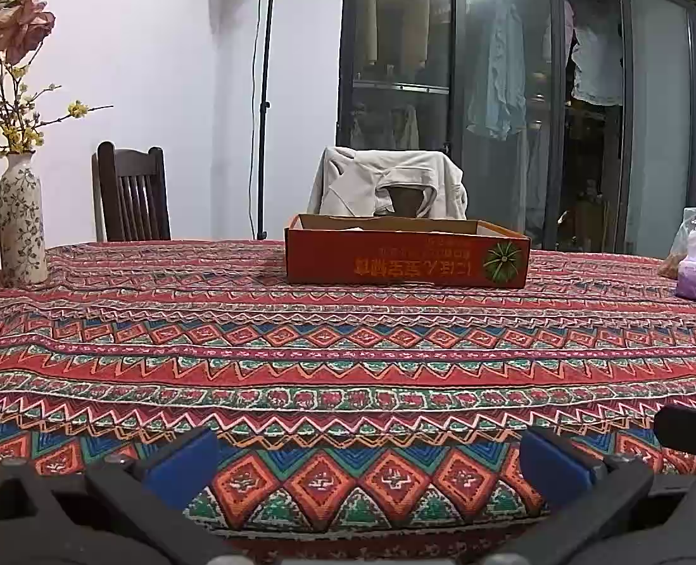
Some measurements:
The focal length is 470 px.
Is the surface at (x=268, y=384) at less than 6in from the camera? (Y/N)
N
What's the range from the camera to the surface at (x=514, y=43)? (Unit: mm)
2517mm
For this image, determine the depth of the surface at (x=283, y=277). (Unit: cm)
63.4cm
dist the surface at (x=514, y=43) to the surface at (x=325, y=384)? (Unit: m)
2.884m
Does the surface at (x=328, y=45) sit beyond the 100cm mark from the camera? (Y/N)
Y
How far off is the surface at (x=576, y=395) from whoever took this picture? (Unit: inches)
11.8in
